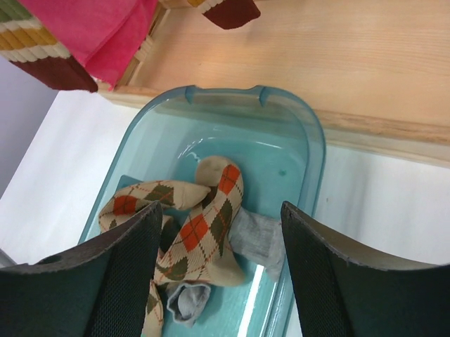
To line the gripper up with the pink cloth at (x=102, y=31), it needs to move 0.189 m to the left.
Measured along the approach axis, the fingertips are short of the pink cloth by 0.369 m.
Looking down the gripper's axis, the fingertips are behind the grey sock at (x=188, y=298) by 0.005 m.
For the fingers to line up with the grey sock at (x=188, y=298), the hand should shift 0.037 m to the left.
